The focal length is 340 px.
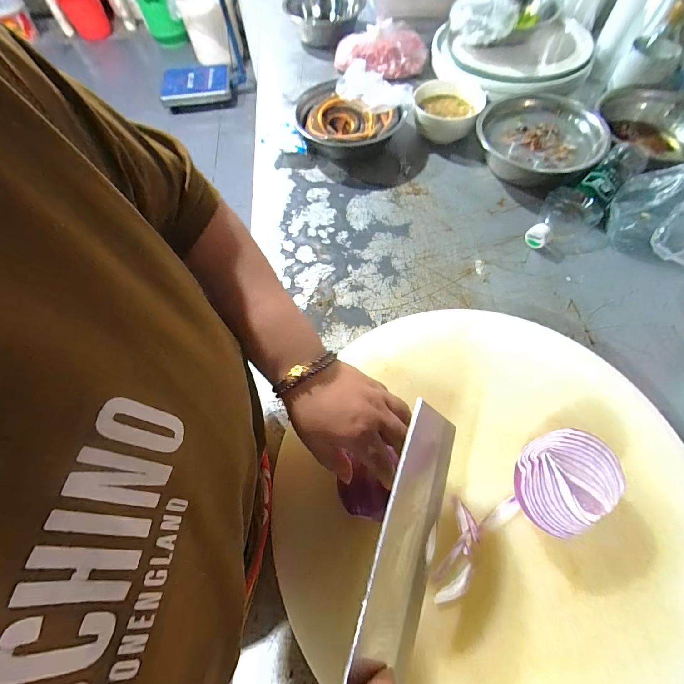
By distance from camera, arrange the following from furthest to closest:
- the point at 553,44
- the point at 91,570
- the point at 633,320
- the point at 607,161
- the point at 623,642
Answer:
the point at 553,44, the point at 607,161, the point at 633,320, the point at 623,642, the point at 91,570

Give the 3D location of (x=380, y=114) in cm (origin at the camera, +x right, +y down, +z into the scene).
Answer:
(7.0, -41.5, 61.2)

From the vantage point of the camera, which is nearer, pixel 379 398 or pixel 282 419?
pixel 379 398

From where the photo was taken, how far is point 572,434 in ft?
1.003

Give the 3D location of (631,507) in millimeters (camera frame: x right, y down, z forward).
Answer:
(276, 158, 321)

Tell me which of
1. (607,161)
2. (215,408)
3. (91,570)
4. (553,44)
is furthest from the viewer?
(553,44)

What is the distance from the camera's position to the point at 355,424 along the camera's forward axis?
264mm

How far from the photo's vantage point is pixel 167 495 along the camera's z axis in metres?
0.160

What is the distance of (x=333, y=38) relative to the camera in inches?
30.55

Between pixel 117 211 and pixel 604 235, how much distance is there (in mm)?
646

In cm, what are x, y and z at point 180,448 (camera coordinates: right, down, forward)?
(-8.1, 5.3, 16.7)

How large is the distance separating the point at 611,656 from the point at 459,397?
0.238 metres

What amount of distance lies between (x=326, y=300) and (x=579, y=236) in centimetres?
41.1

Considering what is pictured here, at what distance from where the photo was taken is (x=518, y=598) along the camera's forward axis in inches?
11.65

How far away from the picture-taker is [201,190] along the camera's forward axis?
0.889ft

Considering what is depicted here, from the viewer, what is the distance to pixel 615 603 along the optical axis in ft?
0.956

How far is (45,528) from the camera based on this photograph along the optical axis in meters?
0.123

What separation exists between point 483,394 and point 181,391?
321 mm

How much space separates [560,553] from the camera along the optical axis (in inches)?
12.15

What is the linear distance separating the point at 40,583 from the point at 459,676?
318mm

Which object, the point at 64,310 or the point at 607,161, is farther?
the point at 607,161

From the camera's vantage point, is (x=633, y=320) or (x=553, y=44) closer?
(x=633, y=320)

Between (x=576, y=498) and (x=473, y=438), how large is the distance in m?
0.103
